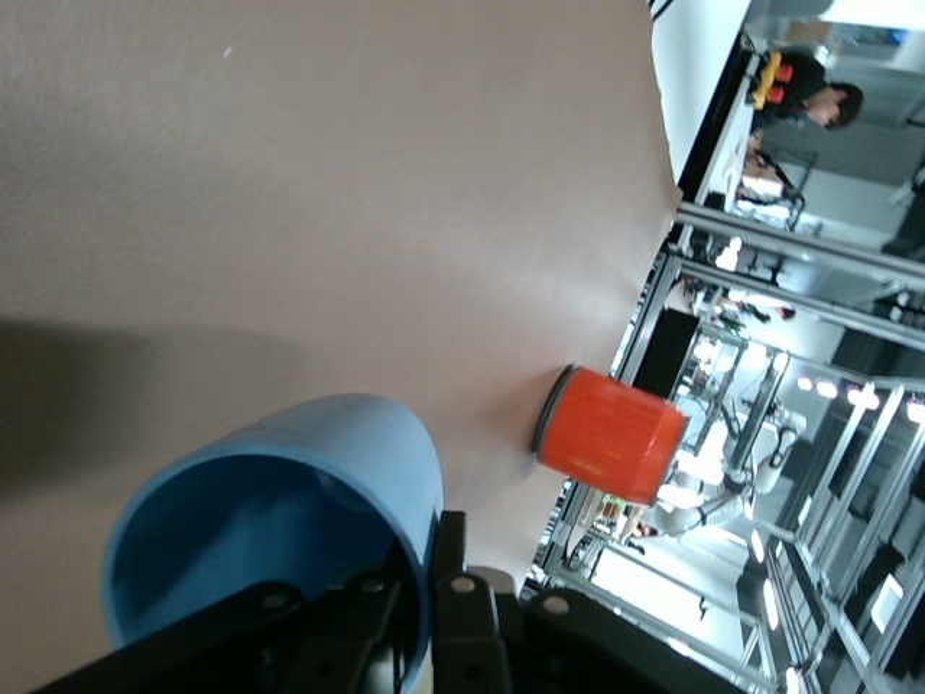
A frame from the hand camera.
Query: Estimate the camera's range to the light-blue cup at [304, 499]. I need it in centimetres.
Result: Approx. 20.6 cm
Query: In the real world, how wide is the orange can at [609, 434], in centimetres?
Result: Approx. 20.5 cm
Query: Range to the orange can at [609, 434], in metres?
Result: Approx. 0.867 m
